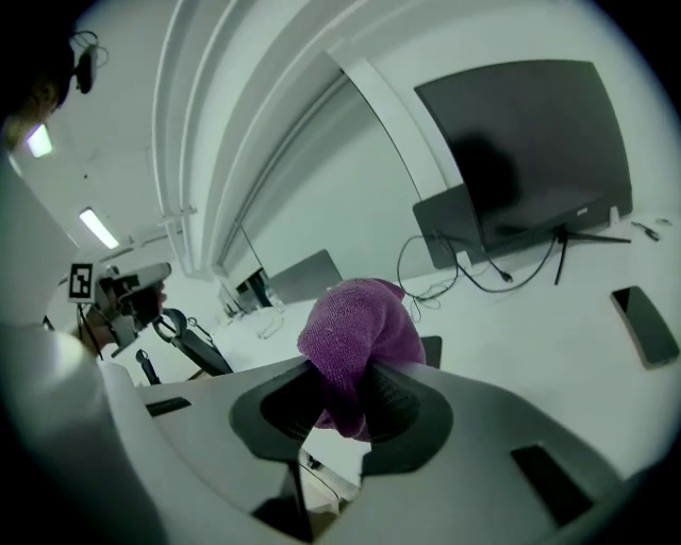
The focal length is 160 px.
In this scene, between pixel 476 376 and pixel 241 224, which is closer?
pixel 476 376

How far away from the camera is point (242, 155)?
86.5cm

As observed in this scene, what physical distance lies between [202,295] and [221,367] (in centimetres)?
353.5

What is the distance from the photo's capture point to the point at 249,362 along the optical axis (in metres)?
0.578

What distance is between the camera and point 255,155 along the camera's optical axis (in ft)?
2.889

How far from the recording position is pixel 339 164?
78.8 centimetres

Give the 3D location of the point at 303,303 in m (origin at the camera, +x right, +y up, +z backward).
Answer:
(-0.266, -0.214, -1.025)

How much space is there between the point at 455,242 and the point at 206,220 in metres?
2.340

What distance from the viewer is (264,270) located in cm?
179.3

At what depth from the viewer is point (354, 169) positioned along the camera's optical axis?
2.504ft

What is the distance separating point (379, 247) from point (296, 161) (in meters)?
0.789

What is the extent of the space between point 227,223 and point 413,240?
1.923 meters

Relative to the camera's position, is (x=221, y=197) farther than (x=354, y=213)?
Yes

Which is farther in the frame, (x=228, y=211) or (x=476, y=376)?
(x=228, y=211)

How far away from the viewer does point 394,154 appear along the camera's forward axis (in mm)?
633

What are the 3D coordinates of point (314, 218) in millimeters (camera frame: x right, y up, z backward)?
(-203, 361, -1055)

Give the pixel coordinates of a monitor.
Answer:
(532, 139)

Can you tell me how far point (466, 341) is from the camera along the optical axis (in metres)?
0.247
